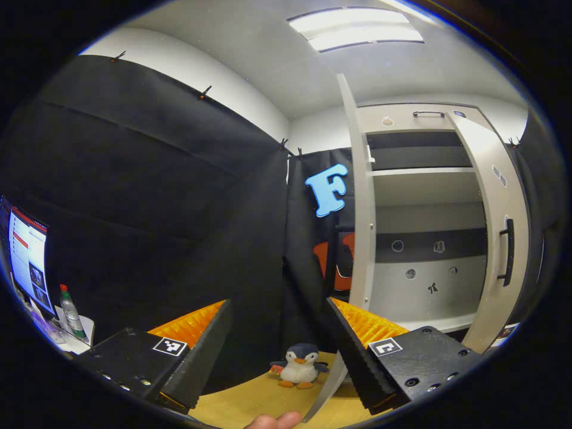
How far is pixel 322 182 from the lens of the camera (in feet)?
3.681

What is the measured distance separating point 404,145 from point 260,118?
3.904 ft

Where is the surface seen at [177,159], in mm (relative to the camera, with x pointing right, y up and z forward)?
(-364, 211, 554)

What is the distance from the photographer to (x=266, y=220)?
973 mm

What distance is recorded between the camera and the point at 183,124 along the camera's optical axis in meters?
0.541

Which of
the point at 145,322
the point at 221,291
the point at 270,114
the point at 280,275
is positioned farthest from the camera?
the point at 270,114

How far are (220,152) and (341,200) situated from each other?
2.296 ft

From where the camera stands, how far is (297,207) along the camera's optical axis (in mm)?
1139

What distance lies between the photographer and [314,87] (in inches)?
51.62

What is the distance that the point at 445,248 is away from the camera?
456 mm

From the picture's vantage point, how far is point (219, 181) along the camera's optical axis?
0.720m

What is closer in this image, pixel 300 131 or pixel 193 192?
pixel 193 192

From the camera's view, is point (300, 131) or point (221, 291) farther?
point (300, 131)

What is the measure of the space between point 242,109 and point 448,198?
1.322m

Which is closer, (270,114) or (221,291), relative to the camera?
(221,291)

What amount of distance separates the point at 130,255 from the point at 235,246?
1.405ft

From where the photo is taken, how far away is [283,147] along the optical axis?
3.838ft

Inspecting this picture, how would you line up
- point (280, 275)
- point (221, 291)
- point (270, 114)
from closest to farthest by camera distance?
point (221, 291) → point (280, 275) → point (270, 114)

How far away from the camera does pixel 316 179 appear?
1139mm

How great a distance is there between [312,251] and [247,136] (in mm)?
767

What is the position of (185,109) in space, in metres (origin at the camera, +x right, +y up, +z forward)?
(-0.364, 0.434, 0.532)

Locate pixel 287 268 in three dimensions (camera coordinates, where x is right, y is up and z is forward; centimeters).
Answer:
(0.8, -34.9, 106.7)

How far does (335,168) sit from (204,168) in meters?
0.751
